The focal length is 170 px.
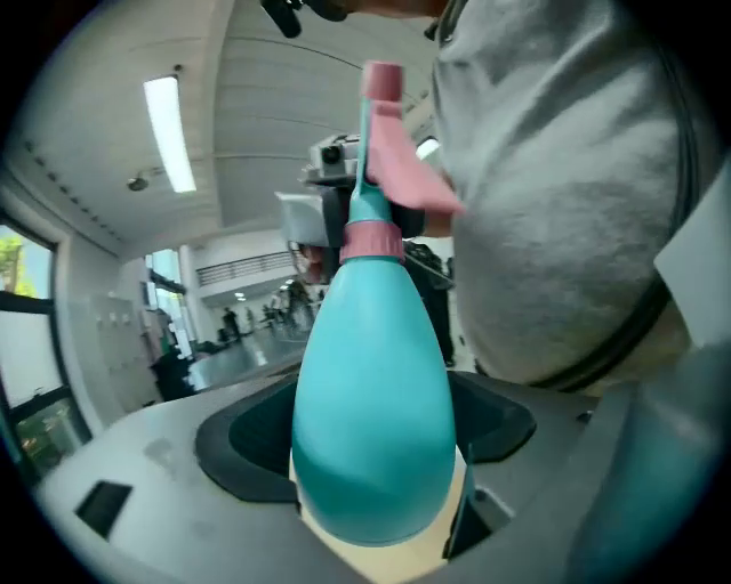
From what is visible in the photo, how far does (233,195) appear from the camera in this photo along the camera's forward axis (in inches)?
76.73

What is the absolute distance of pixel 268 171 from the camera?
1.827 meters

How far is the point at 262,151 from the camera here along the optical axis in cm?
145.2

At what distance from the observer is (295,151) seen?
1660mm

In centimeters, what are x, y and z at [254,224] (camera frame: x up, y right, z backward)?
(122.7, -210.4, -268.0)

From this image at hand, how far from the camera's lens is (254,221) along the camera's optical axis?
8.756ft

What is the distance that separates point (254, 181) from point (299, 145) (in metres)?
0.849

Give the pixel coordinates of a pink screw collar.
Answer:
[371, 242]

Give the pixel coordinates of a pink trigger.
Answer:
(410, 184)

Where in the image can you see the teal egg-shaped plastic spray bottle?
(371, 399)

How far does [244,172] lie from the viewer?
5.427 ft

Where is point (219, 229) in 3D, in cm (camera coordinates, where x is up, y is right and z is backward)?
(103.8, -251.8, -227.1)

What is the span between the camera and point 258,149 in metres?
1.416

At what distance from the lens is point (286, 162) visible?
5.872 feet
